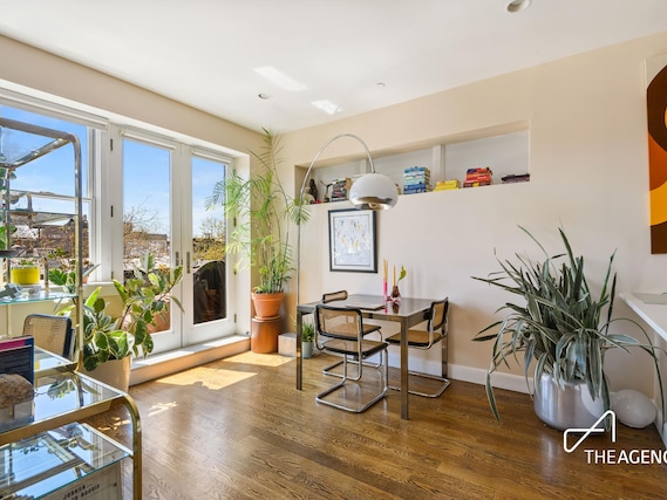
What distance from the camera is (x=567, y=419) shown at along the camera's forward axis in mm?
2285

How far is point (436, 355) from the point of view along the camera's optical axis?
3.48 m

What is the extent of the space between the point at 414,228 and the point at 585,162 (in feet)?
5.10

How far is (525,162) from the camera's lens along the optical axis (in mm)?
3221

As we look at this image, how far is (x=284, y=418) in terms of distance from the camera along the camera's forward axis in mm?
2638

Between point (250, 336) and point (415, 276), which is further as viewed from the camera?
point (250, 336)

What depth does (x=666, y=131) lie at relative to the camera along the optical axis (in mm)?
2433

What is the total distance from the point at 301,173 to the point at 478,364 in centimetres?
307

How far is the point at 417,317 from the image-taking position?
2.93m

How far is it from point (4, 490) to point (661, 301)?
3.35 m

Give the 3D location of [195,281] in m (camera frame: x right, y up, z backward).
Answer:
(-1.64, -0.38, -4.22)

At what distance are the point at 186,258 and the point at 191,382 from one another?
140 cm

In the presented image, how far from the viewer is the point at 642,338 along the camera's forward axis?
8.41 feet

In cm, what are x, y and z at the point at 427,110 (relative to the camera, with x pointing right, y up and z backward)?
(95, 141, -349)

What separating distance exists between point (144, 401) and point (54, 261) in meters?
1.63

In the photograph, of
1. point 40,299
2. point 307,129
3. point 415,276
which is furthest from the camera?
point 307,129

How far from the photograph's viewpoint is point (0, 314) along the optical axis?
2741mm

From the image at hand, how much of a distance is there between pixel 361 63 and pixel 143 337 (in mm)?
3001

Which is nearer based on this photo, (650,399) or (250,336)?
(650,399)

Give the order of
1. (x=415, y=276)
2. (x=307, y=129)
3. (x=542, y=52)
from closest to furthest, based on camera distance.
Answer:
(x=542, y=52)
(x=415, y=276)
(x=307, y=129)

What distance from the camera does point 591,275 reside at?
8.93 feet

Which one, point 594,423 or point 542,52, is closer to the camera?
point 594,423

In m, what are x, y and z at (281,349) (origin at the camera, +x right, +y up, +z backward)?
(-0.62, -1.21, -4.27)
